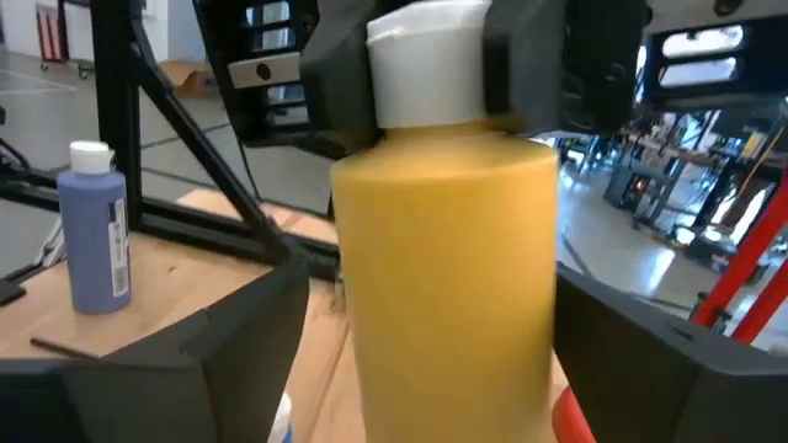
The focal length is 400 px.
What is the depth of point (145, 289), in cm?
43.8
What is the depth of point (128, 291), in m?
0.411
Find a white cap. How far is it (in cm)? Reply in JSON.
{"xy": [422, 37], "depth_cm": 7.5}
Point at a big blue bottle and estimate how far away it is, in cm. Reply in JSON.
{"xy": [91, 186], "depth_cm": 34.0}
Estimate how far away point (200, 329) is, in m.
0.067
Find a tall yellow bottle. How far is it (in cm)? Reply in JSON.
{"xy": [445, 196], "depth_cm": 7.3}
